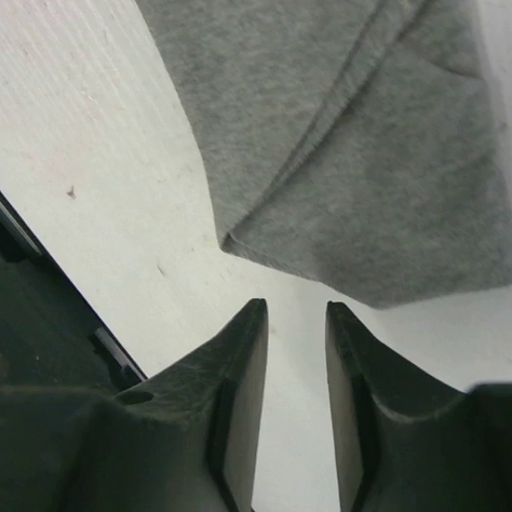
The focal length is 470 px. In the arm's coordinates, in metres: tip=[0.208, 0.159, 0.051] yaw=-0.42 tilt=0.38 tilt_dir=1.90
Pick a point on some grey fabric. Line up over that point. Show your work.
Grey fabric: pixel (332, 85)
Going straight down, the gripper lands at: (317, 255)
Error right in the picture: about 0.004 m
Error up in the picture: about 0.062 m
Picture right, in the arm's axes = (cos(yaw), sin(yaw)) = (cos(-0.42), sin(-0.42)) = (0.913, -0.408)
Picture up, in the arm's axes = (-sin(yaw), cos(yaw)) = (0.408, 0.913)
Move = error right * picture right + error up * picture up = 0.004 * (0.913, -0.408) + 0.062 * (0.408, 0.913) = (0.029, 0.055) m
Target = tip + move = (0.208, 0.159) + (0.029, 0.055) = (0.237, 0.214) m
Length of the move = sqrt(0.029^2 + 0.055^2) = 0.062 m
Lined up already (within 0.02 m)? 0.062 >= 0.02, so no
